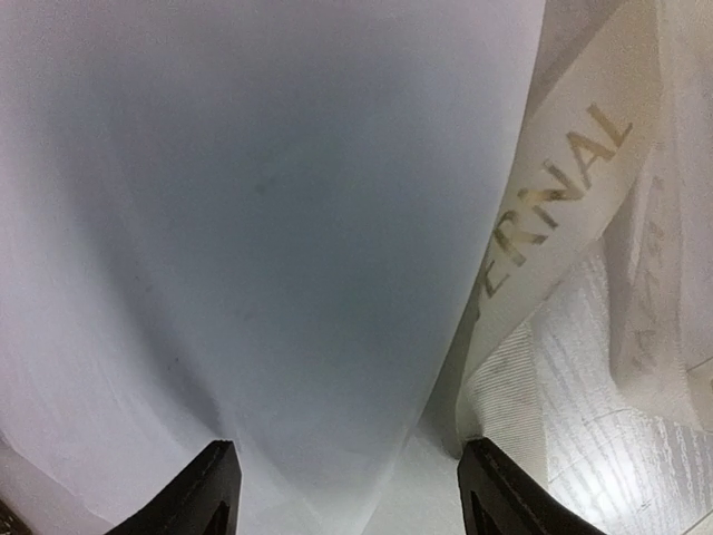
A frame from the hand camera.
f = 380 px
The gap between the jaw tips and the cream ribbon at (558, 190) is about 8.2 centimeters.
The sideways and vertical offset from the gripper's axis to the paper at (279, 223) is 1.7 centimeters to the left and 6.0 centimeters up.
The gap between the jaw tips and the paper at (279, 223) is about 6.4 centimeters.
